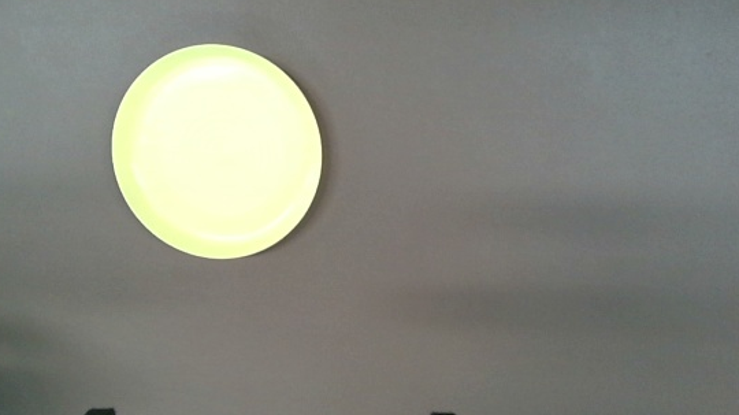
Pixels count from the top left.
Give your best guess for how wide the yellow plate at pixel (216,154) is. Tell me briefly. The breadth of the yellow plate at pixel (216,154) is about 187 mm.
